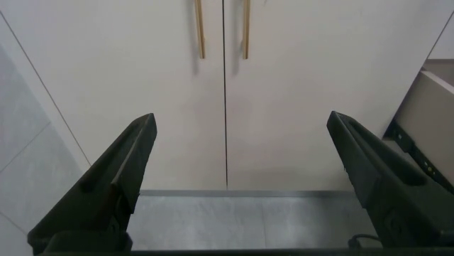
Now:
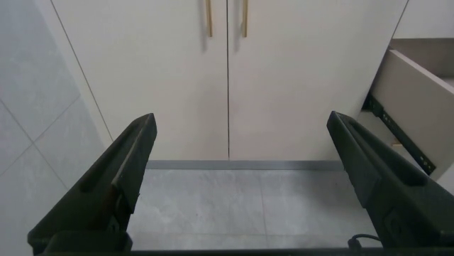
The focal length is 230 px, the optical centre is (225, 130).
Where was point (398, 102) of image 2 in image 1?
[433, 136]
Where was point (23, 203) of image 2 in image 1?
out of view
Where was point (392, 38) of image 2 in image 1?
[427, 58]
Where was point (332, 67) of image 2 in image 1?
[351, 92]
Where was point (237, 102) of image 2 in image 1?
[237, 130]
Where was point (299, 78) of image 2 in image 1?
[311, 104]
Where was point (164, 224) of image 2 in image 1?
out of view
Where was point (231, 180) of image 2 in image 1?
[230, 210]
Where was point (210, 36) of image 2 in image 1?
[202, 56]
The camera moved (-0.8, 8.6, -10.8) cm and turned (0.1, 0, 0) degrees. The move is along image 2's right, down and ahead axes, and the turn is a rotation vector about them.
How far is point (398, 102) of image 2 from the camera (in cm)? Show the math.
Same point in image 1: (433, 136)
Lens distortion: too large to triangulate
Depth ≈ 57.7 cm
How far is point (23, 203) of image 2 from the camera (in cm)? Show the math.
Same point in image 1: out of view, so can't triangulate
Depth ≈ 47.9 cm
